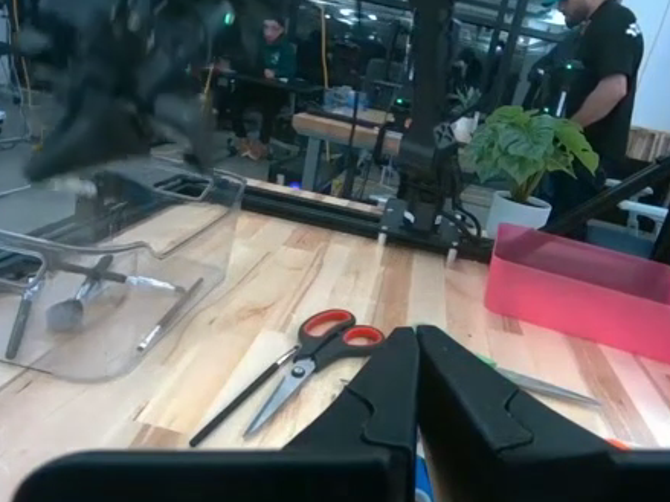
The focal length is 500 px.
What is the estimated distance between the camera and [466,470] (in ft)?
0.22

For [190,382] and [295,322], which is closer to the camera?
[190,382]

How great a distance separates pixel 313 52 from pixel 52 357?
3688mm

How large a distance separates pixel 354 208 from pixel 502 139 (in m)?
0.28

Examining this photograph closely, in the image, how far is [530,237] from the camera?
708 millimetres

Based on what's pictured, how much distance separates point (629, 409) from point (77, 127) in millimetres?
526

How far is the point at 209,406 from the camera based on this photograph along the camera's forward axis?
36.6cm

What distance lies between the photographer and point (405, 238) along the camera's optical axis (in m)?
0.78

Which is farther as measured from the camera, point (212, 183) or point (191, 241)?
point (212, 183)

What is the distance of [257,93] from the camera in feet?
12.97

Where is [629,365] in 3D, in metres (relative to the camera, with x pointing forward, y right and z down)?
(0.525, 0.331, 0.129)

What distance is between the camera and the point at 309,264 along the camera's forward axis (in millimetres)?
649

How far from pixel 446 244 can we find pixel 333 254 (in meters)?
0.18

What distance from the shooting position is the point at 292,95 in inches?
150.99

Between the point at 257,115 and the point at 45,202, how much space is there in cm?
362.9

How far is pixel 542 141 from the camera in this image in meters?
0.74

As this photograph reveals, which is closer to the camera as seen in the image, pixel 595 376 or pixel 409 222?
pixel 595 376

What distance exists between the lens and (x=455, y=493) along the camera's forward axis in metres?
0.07

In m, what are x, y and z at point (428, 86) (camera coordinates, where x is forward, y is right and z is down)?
(0.654, 0.125, -0.219)

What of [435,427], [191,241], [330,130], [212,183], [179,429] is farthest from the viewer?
[330,130]

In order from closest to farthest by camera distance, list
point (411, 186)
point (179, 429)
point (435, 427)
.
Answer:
point (435, 427) < point (179, 429) < point (411, 186)

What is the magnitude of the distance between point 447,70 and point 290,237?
0.32 m

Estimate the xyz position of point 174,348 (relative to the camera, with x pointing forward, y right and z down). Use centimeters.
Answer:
(42.4, -13.3, 8.2)
